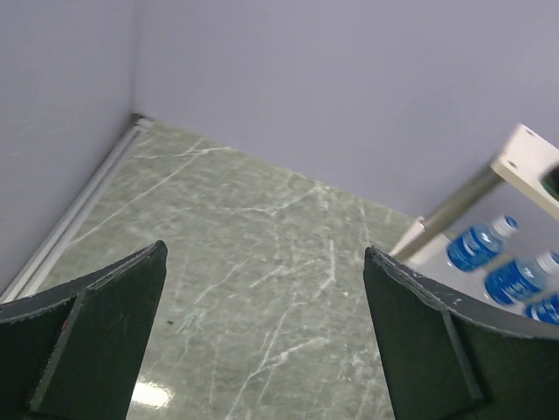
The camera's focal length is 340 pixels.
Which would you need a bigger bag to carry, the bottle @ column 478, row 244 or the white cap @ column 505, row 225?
the bottle
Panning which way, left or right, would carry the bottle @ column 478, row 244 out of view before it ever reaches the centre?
left
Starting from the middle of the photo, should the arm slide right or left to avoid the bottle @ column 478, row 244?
left
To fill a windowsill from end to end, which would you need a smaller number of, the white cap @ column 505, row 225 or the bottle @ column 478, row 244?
the bottle
